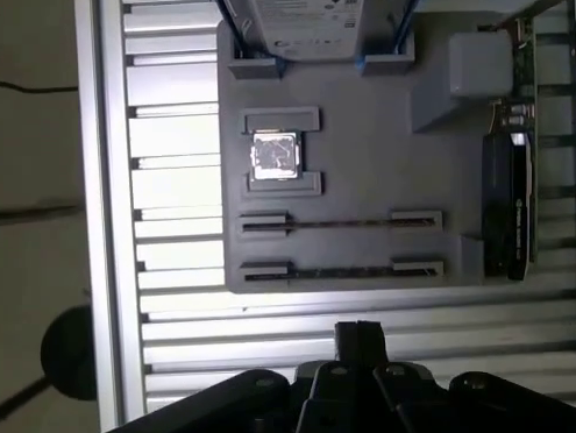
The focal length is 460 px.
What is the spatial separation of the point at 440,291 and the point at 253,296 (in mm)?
143

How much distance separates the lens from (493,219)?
0.953 feet

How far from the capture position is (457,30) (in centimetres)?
33.1

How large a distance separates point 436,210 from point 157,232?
213 mm

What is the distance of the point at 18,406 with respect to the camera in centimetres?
94.0

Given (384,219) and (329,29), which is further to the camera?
(384,219)

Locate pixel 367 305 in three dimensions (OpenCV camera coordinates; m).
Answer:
(0.061, 0.068, 0.351)

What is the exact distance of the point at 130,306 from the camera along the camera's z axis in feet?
1.195

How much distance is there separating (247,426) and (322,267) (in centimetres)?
24.4

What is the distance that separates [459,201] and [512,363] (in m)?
0.133

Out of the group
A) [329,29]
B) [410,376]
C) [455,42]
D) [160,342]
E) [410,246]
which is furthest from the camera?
[160,342]

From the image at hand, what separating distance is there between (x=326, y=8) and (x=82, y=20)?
0.694 feet

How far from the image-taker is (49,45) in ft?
3.844

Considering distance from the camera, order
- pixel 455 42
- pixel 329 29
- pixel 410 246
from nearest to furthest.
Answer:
pixel 455 42
pixel 329 29
pixel 410 246

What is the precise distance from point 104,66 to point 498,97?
11.47 inches

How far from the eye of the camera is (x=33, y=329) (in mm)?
1235

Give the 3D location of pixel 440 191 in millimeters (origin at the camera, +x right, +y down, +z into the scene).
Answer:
(114, -19, 336)

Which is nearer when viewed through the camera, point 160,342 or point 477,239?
point 477,239

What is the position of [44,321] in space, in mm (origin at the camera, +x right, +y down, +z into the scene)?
(-624, 270, 1233)

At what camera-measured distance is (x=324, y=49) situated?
12.08 inches

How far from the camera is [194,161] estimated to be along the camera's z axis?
14.00 inches

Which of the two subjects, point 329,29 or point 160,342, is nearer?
point 329,29

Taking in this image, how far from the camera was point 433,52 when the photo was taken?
0.332 meters
